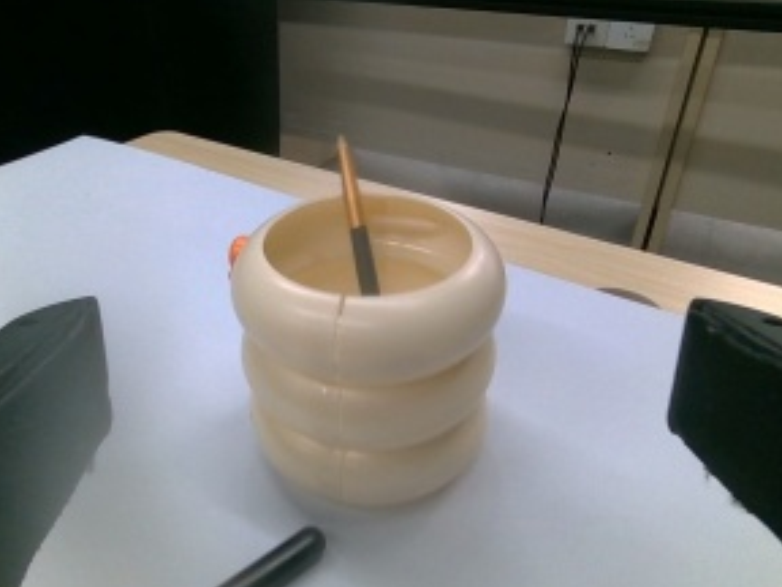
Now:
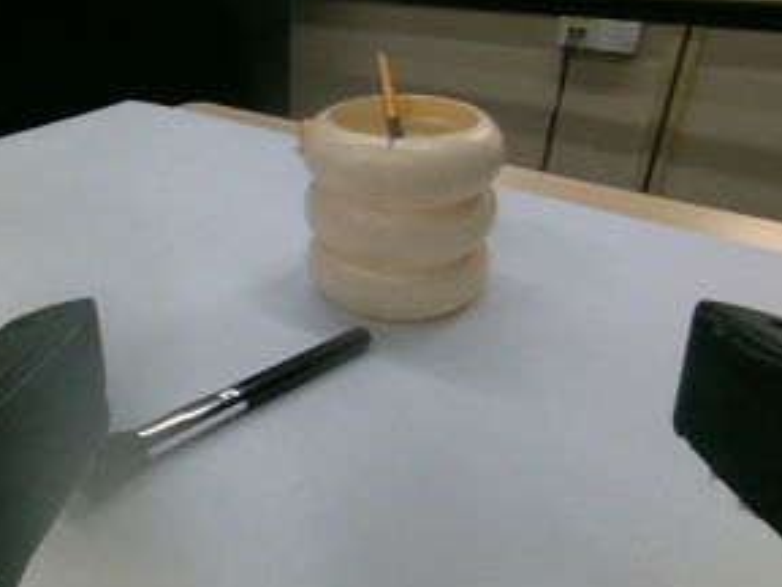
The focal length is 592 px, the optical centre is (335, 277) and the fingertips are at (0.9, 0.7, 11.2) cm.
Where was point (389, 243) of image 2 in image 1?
[347, 421]
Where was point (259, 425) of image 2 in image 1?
out of view
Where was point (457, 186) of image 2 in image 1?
[438, 354]
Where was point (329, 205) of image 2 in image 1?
[269, 367]
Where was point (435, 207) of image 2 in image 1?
[408, 380]
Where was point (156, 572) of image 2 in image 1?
out of view
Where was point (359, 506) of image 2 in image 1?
out of view
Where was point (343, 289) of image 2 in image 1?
[293, 464]
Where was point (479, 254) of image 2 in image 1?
[471, 419]
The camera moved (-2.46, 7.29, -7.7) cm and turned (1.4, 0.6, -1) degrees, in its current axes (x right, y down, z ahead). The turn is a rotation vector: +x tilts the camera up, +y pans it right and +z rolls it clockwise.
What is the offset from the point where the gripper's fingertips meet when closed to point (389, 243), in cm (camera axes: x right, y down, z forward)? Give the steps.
Same point in image 1: (347, 421)
Lens distortion: small
Without the rotation = (347, 421) rotated by (-1.4, -0.6, 1) degrees = (338, 437)
Shift in y = 437 - 243 = 194 px
Pixels from centre = 437 - 277 = 160 px
Depth = (focal length * move down - pixels from centre * move ahead) / shift = (592 * 7.29 - 160 * (-7.7)) / 194 = (4315.68 - (-1232)) / 194 = 5547.68 / 194 = 28.6 cm
Right of the camera = (x - centre x) * depth / focal length = (389 - 335) * 28.6 / 592 = 2.6 cm
Down from the camera = (y - centre y) * depth / focal length = (243 - 277) * 28.6 / 592 = -1.6 cm
Offset = (right, down, depth) - fingertips = (2.6, -1.6, 28.6) - (0.9, 0.7, 11.2) = (1.7, -2.3, 17.4) cm
Would the fingertips close on that exact spot? no
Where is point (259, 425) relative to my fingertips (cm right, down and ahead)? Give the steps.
Same point in image 1: out of view, so can't triangulate
Depth: about 25.2 cm
Right of the camera = (x - centre x) * depth / focal length = (259 - 335) * 25.2 / 592 = -3.2 cm
Down from the camera = (y - centre y) * depth / focal length = (425 - 277) * 25.2 / 592 = 6.3 cm
Offset = (right, down, depth) - fingertips = (-3.2, 6.3, 25.2) - (0.9, 0.7, 11.2) = (-4.1, 5.6, 14.0) cm
Would the fingertips close on that exact spot? no
